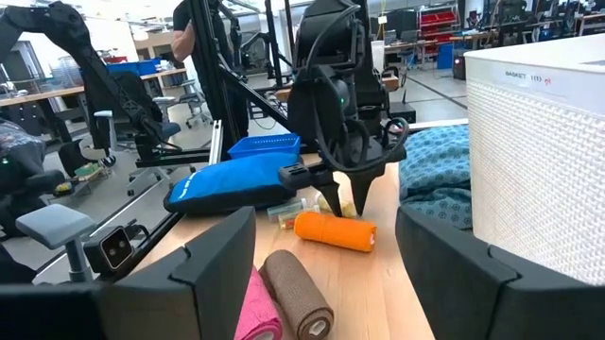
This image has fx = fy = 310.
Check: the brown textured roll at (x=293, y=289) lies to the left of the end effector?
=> Yes.
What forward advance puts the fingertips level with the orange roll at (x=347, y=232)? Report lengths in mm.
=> 233 mm along the approach axis.
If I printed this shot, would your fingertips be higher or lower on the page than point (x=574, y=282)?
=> The fingertips are higher in the shot.
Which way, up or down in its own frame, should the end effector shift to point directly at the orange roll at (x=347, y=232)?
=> In gripper coordinates, the vertical direction toward the orange roll at (x=347, y=232) is down.
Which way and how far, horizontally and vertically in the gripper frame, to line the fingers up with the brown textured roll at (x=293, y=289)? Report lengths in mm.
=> Move the gripper 18 mm left and 155 mm down.
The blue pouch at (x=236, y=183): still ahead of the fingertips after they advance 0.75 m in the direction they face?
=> No.
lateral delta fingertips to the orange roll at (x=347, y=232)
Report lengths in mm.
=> Estimate: 46 mm right.
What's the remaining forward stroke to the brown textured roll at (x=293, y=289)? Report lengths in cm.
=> The brown textured roll at (x=293, y=289): 13.7 cm.
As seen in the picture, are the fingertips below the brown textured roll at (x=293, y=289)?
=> No.
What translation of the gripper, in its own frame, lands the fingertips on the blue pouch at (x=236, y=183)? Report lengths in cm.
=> The fingertips will meet the blue pouch at (x=236, y=183) after a gripper-frame move of 11.8 cm left, 14.6 cm down and 37.0 cm forward.
